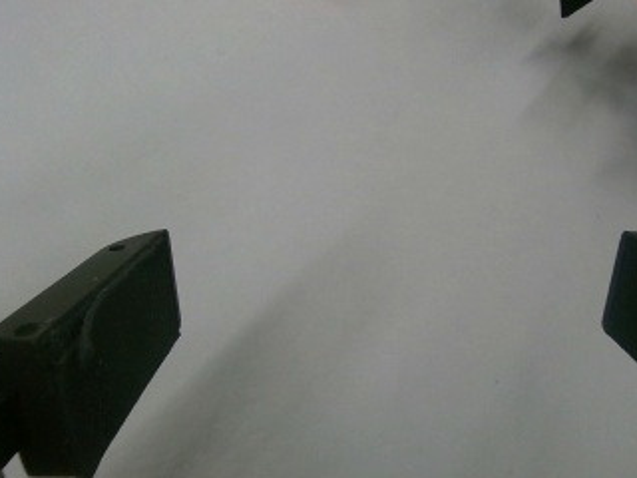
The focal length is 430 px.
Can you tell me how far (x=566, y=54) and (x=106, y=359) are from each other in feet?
1.048

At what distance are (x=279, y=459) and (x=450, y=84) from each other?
0.202 meters

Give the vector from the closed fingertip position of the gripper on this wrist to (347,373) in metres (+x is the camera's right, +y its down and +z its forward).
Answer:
(-0.007, 0.044, 0.036)

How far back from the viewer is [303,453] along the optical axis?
13.3cm

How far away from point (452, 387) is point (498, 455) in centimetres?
2.6

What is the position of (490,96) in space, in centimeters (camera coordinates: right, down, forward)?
(9.7, -8.0, 23.7)

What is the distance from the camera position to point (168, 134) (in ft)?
0.581

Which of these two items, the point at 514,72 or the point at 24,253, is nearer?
the point at 24,253

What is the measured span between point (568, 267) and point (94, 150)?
20.5 cm

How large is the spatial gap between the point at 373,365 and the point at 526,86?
0.650 feet

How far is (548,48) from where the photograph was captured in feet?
0.901

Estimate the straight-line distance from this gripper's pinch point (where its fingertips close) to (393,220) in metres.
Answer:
0.073

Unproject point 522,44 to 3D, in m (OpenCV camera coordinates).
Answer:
(0.132, -0.126, 0.270)

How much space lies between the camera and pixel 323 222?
0.174 meters

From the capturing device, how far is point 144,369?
0.266ft

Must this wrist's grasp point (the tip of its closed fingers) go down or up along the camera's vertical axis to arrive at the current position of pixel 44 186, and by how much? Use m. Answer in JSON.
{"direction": "up", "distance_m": 0.020}

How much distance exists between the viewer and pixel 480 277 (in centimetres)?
17.7

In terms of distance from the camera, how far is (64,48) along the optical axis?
18.6 cm

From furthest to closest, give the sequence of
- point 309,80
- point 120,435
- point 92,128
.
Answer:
point 309,80 → point 92,128 → point 120,435

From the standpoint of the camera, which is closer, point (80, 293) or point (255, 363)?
point (80, 293)

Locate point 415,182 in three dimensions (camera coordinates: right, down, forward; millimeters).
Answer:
(44, -26, 194)

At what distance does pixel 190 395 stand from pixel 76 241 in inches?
2.53

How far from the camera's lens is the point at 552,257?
19.1cm

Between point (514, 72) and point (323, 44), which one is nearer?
point (323, 44)

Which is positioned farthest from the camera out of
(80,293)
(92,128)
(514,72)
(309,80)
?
(514,72)

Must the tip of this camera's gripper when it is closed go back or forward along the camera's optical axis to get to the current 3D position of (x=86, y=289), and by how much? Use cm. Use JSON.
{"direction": "back", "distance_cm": 4.2}

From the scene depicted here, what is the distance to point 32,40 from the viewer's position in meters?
0.185
